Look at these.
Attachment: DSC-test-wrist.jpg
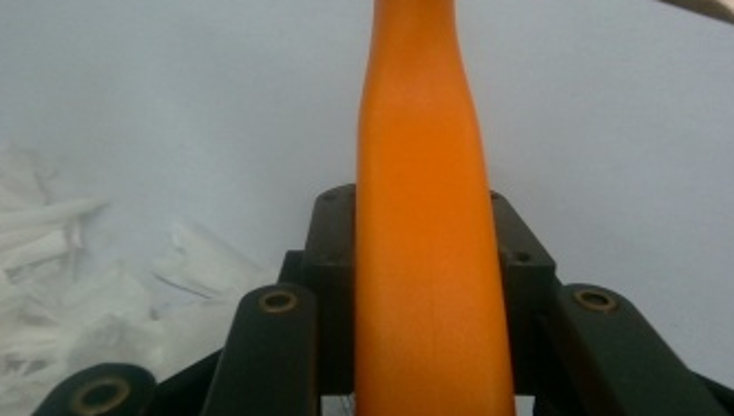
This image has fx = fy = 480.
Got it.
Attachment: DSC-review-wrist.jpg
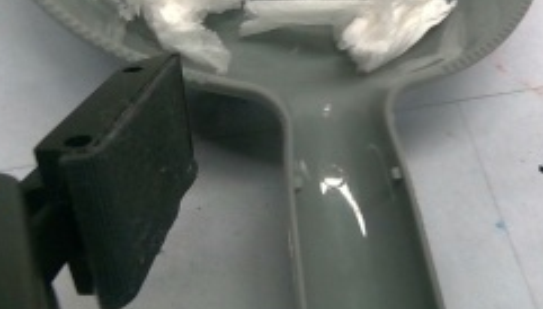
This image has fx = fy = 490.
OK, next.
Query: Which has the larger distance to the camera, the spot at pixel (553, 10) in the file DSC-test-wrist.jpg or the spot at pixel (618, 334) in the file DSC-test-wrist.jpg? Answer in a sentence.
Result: The spot at pixel (553, 10) in the file DSC-test-wrist.jpg is the more distant one.
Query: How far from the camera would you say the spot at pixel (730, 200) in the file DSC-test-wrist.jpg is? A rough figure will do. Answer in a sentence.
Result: It's roughly 15 centimeters from the lens.
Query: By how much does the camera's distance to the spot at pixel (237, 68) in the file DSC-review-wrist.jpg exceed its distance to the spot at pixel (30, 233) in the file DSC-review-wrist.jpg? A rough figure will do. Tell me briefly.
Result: Roughly 9 centimeters farther from the camera.
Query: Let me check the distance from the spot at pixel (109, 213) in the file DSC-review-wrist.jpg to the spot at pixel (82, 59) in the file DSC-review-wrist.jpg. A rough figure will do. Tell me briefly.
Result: Roughly 9 centimeters.
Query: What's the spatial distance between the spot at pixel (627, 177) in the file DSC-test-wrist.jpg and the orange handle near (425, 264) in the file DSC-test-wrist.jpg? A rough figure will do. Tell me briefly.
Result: Looks like 12 centimeters.
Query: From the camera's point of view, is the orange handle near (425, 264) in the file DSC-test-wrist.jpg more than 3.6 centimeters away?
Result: yep
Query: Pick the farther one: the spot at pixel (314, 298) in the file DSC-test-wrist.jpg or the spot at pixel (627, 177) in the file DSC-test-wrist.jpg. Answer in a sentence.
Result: The spot at pixel (627, 177) in the file DSC-test-wrist.jpg, it's more distant.
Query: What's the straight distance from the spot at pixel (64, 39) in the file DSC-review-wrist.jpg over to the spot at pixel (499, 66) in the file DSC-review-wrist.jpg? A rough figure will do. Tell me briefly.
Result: 14 centimeters or so.
